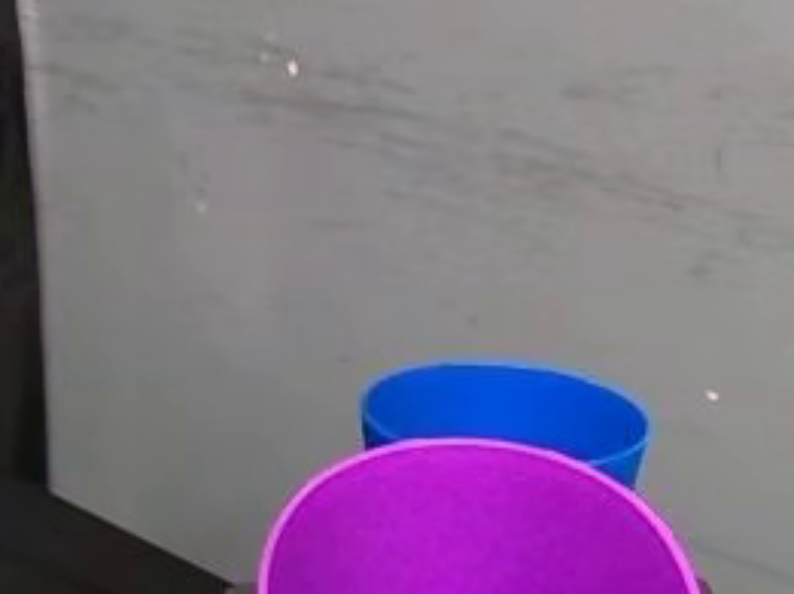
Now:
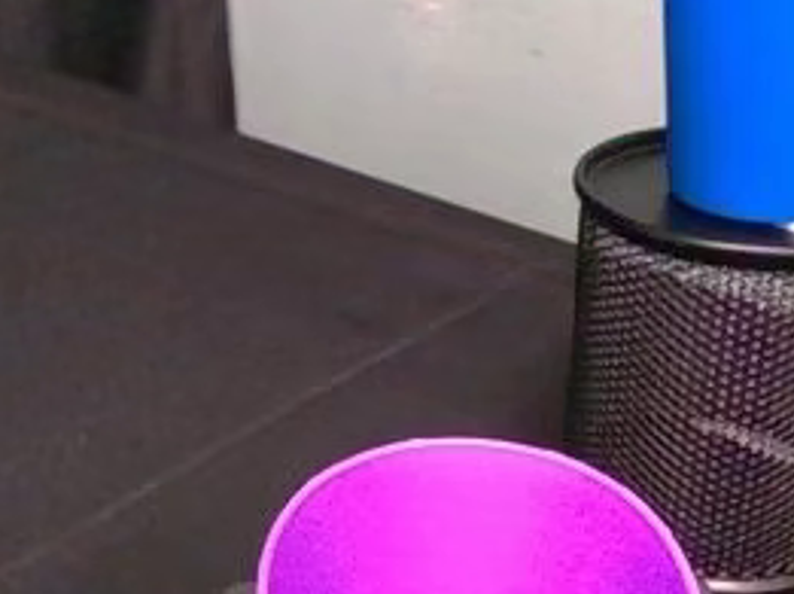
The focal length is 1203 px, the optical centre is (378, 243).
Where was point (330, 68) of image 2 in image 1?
[140, 353]
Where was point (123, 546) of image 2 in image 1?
out of view
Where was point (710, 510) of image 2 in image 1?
out of view
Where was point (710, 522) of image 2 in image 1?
out of view
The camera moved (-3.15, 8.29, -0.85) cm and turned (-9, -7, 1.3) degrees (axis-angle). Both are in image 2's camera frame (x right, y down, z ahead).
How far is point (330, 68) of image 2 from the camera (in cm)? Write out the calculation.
In image 1: (140, 353)
Lens distortion: small
Corrected for the turn = (140, 353) rotated by (9, 7, -1.3) degrees = (291, 167)
Shift in y = 167 − 68 = 99 px
Pixels from centre = 167 − 243 = -76 px
Depth = (focal length × move down − pixels from centre × move ahead) / shift = (1203 × 8.29 − (-76) × (-0.85)) / 99 = (9972.87 − 64.6) / 99 = 9908.27 / 99 = 100.1 cm
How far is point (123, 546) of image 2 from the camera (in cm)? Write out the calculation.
In image 1: out of view, so can't triangulate
Depth by eye ≈ 32.1 cm
